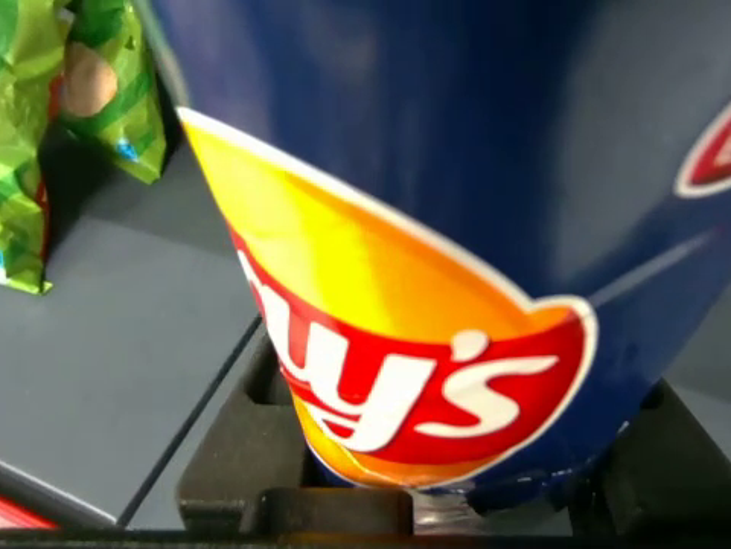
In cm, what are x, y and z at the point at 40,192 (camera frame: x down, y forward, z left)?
(-4.7, 29.1, 18.5)

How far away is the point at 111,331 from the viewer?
0.267 m

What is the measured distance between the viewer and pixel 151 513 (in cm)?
20.7

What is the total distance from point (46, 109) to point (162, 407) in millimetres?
179

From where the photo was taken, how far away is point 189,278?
0.948ft

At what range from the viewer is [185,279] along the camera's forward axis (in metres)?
0.288

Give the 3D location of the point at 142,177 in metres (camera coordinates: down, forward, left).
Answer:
(-0.066, 0.345, 0.151)

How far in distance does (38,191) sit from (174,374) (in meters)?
0.139

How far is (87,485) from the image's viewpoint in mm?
215

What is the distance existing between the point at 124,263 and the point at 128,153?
84 millimetres

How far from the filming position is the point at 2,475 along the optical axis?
0.220m

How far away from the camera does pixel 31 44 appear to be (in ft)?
0.859

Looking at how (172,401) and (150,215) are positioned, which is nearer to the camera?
(172,401)

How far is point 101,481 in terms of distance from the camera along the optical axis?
0.216 m

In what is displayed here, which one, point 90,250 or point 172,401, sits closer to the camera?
point 172,401

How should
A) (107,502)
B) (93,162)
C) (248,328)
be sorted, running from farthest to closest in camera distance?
1. (93,162)
2. (248,328)
3. (107,502)

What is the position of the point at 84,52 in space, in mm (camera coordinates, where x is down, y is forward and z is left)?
(-131, 298, 164)

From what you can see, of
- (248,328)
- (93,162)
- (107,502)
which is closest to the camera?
(107,502)

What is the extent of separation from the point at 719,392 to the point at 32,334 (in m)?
0.338

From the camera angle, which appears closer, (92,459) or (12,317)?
(92,459)

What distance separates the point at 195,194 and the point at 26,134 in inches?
3.78

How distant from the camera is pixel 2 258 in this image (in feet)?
0.882

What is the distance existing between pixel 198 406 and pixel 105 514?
55 millimetres
